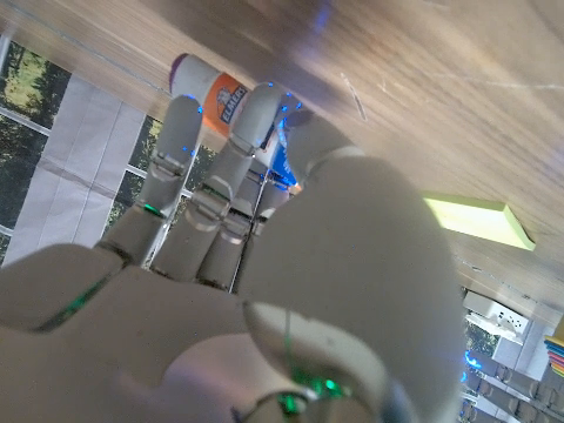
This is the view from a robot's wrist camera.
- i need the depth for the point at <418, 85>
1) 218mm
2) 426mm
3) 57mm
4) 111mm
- 4)
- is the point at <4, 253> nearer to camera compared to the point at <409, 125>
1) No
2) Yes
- 1)
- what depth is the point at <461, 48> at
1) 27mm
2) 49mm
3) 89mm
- 3)
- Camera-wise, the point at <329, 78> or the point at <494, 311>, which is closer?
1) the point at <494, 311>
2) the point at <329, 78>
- 2)
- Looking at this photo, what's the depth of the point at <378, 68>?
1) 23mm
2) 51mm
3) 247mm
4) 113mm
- 4)
